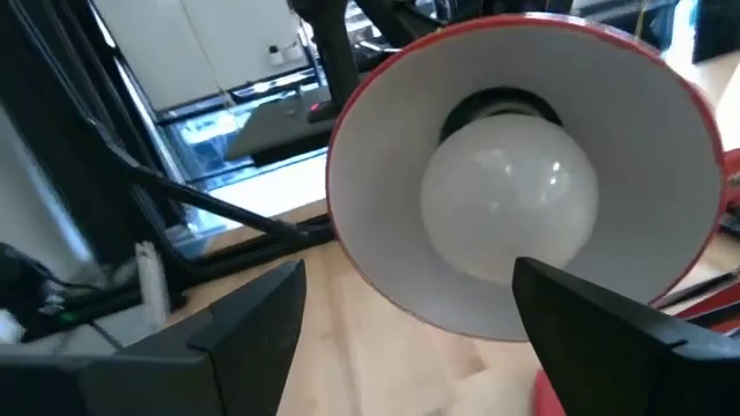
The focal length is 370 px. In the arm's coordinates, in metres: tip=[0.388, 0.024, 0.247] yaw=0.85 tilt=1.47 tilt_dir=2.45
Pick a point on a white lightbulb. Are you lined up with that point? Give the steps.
White lightbulb: pixel (508, 202)
Spot straight below the gripper: below the image
Offset right in the image ≈ 0.035 m
Offset up in the image ≈ 0.022 m
Image right, in the arm's axes = (cos(yaw), sin(yaw)) = (cos(0.85), sin(0.85)) = (0.660, 0.751)
Image up, in the arm's axes = (-sin(yaw), cos(yaw)) = (-0.751, 0.660)
Move = offset right × image right + offset up × image up = 0.035 × (0.660, 0.751) + 0.022 × (-0.751, 0.660) = (0.007, 0.041) m
New position = tip + move = (0.388, 0.024) + (0.007, 0.041) = (0.395, 0.065) m
Length of the move = √(0.007² + 0.041²) = 0.042 m
Lined up (within 0.02 m)? 0.042 ≥ 0.02, so no
